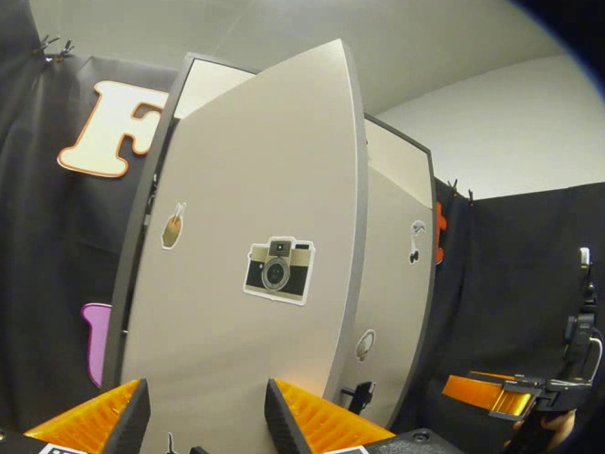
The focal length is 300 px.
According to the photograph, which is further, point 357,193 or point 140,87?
point 140,87

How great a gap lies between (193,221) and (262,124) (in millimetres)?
112

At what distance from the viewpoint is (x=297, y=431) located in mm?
84

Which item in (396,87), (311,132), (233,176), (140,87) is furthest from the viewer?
(396,87)

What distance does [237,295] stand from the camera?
18.2 cm

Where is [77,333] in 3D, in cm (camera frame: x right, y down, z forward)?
(-46.0, 25.6, 43.8)

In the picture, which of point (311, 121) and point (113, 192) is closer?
point (311, 121)

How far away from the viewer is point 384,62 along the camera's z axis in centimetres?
165.7

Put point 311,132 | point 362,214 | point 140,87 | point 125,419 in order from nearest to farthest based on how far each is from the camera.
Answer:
1. point 125,419
2. point 362,214
3. point 311,132
4. point 140,87

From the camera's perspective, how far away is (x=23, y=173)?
39.9 cm

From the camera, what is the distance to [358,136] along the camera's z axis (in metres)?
0.16

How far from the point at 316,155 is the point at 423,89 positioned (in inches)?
88.17

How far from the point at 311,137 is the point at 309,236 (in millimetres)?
74

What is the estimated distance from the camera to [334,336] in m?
0.13

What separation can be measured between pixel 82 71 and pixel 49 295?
0.68 metres

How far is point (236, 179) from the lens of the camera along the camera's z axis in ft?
0.73

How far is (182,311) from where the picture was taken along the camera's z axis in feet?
0.70

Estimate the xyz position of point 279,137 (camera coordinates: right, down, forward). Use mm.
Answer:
(-13, -73, 204)

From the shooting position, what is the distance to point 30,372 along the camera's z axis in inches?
13.54

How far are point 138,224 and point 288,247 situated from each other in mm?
216

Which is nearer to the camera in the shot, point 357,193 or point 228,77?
point 357,193

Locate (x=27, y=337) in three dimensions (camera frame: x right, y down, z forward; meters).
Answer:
(-0.553, 0.260, 0.361)

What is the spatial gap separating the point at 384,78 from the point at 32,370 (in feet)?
8.06
